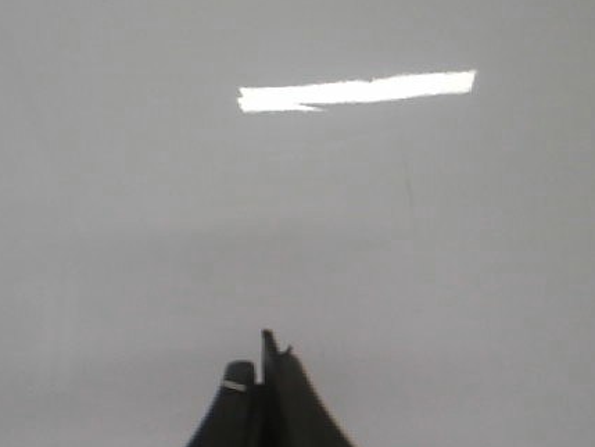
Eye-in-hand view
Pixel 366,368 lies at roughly 363 millimetres from the camera.
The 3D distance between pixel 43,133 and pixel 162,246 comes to 83 millimetres.
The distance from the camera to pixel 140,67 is 336 millimetres.
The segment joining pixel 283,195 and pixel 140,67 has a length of 96 millimetres.
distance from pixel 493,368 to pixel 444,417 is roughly 36 millimetres
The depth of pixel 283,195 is 346 millimetres.
